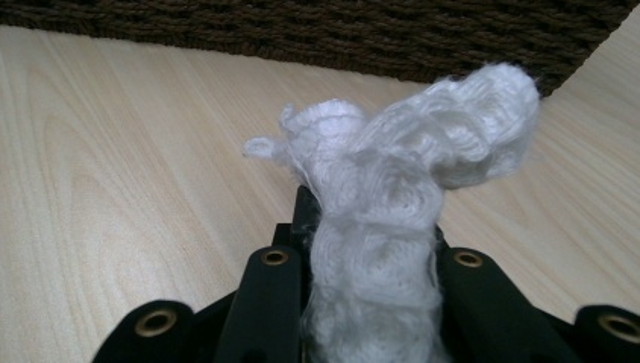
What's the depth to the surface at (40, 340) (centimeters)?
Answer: The depth is 12.2 centimeters.
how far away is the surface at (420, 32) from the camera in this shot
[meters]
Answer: Somewhere near 0.180 meters.
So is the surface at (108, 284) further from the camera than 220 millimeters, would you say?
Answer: No
